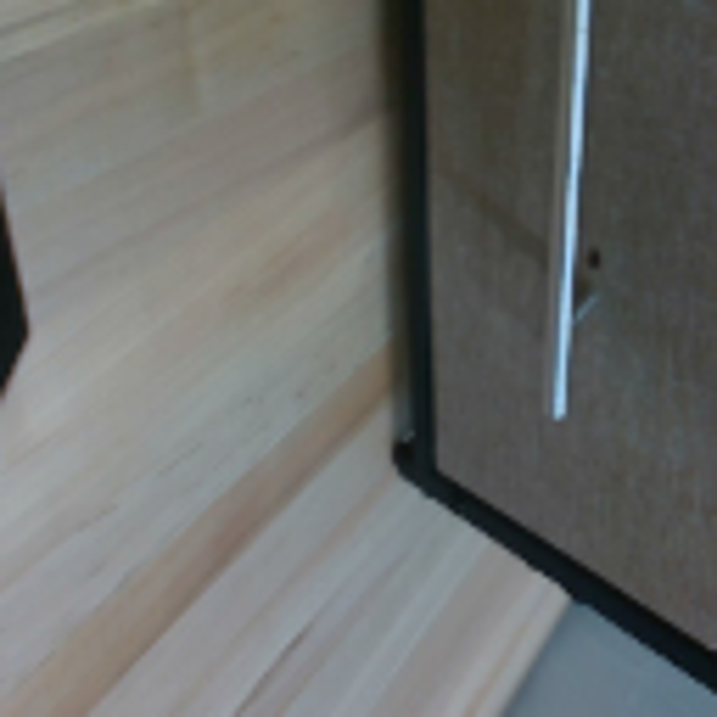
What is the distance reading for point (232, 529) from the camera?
1.269 feet

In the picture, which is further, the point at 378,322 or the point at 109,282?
the point at 378,322

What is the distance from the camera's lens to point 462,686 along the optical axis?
0.627 m

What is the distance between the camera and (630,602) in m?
0.369

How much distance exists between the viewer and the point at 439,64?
1.191 feet

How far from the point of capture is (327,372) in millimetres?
422

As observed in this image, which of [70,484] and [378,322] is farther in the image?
[378,322]

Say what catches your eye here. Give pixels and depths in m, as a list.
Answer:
- silver bar handle [568, 210]: 0.312 m

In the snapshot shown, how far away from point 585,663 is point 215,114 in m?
0.547

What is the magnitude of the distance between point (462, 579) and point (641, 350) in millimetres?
310

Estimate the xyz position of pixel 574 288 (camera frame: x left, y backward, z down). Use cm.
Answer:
(-10.5, -33.9, -2.5)

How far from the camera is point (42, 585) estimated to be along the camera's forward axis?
309 mm

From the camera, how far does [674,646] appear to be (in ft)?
1.166

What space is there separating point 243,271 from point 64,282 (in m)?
0.093

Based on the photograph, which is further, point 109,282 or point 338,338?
point 338,338

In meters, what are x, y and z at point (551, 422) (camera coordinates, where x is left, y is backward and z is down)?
(-0.104, -0.374, 0.027)

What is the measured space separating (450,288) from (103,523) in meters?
0.208

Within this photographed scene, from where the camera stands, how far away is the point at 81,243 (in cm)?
29.5
